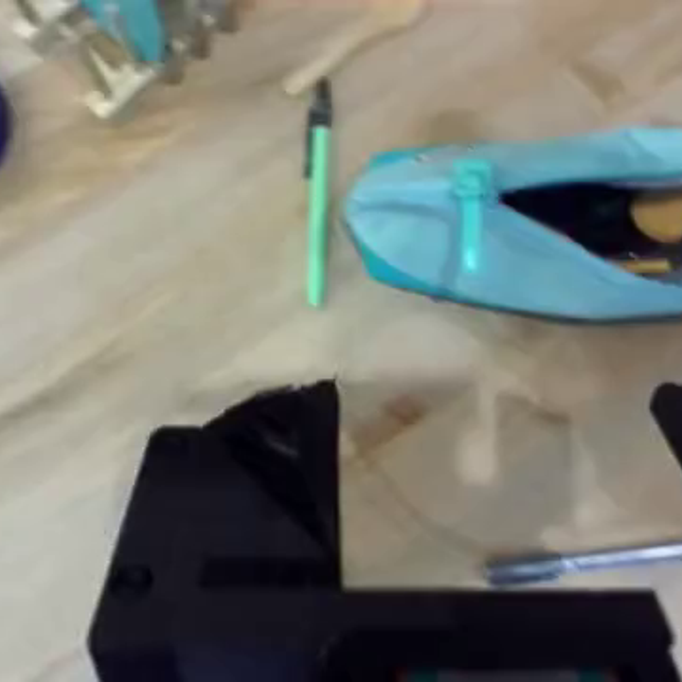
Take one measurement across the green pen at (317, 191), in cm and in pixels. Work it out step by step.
True span ≈ 14.6 cm
Endpoints: (314, 306), (320, 80)
Apparent span = √((320 − 314)² + (306 − 80)²) = 226 px
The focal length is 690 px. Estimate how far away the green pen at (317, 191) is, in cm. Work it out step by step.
Depth = focal length × true span ÷ apparent span = 690 × 14.6 ÷ 226 = 44.6 cm
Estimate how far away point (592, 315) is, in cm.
37.8
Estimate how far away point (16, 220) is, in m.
0.425
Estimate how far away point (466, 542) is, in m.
0.402
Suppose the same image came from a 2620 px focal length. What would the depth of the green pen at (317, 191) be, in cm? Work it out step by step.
Depth = focal length × true span ÷ apparent span = 2620 × 14.6 ÷ 226 = 169.3 cm
